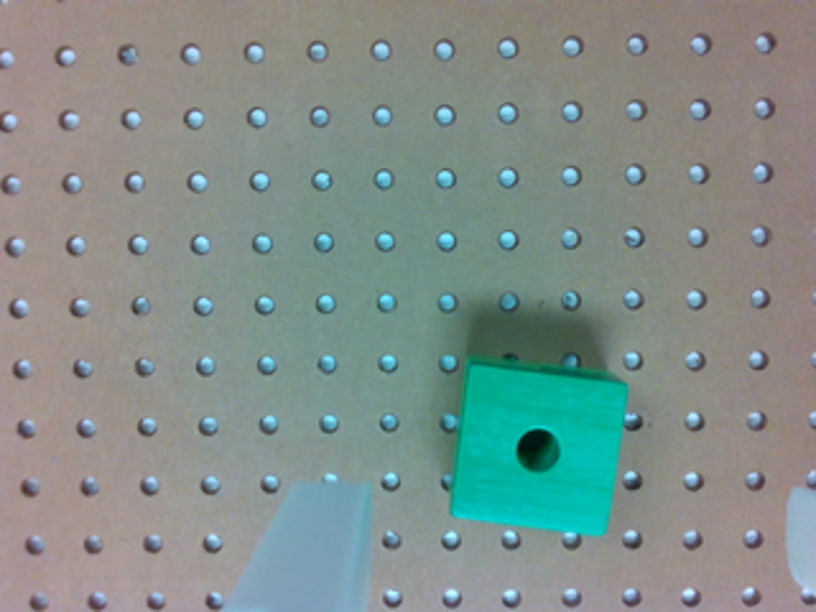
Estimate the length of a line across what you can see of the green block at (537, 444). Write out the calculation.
Actual span ≈ 5.9 cm
Endpoints: (460, 435), (617, 455)
Span in the image = √((617 − 460)² + (455 − 435)²) = 158 px
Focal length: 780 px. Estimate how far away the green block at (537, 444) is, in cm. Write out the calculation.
Distance = focal length × actual span ÷ span in the image = 780 × 5.9 ÷ 158 = 29.1 cm
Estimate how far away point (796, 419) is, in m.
0.324
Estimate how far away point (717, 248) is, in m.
0.318
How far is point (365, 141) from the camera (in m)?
0.316
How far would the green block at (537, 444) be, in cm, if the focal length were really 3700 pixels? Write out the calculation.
Distance = focal length × actual span ÷ span in the image = 3700 × 5.9 ÷ 158 = 138.2 cm
